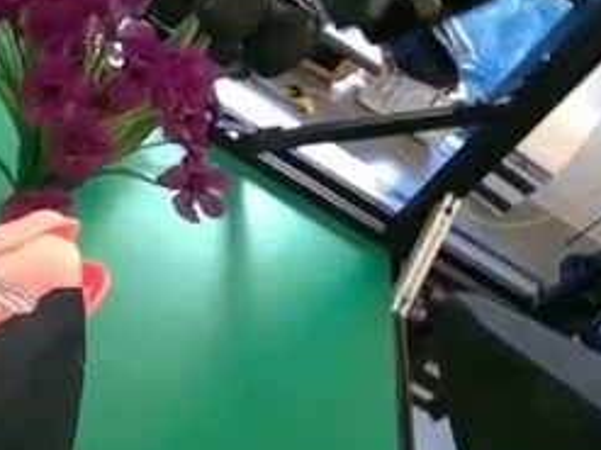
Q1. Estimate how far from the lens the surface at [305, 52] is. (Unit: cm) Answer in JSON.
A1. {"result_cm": 43.4}

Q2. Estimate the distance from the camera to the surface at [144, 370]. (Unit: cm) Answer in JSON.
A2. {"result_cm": 62.8}

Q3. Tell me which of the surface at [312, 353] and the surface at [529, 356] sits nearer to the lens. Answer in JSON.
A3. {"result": "surface at [529, 356]"}

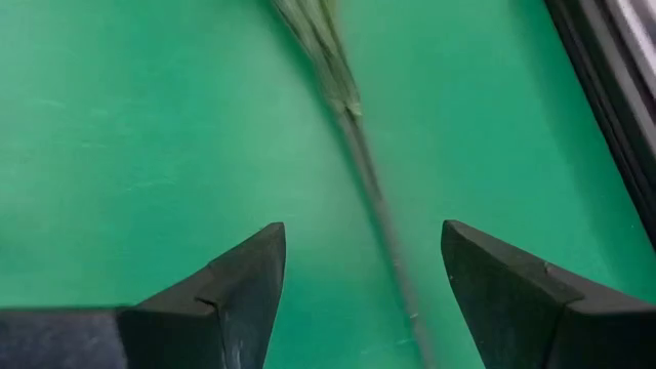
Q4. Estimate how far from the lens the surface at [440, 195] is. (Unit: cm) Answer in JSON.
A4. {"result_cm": 15.4}

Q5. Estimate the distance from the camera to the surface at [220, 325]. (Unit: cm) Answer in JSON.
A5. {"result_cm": 6.0}

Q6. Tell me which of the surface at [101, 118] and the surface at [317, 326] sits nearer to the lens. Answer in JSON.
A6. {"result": "surface at [317, 326]"}

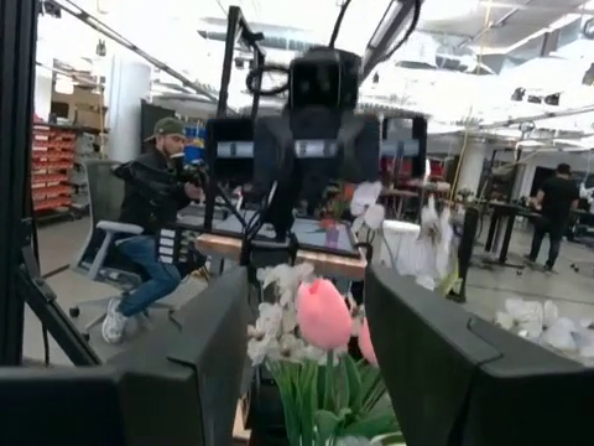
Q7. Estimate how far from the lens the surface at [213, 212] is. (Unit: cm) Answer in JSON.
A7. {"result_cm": 200.5}

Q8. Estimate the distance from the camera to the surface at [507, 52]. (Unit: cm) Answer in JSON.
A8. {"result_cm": 483.6}

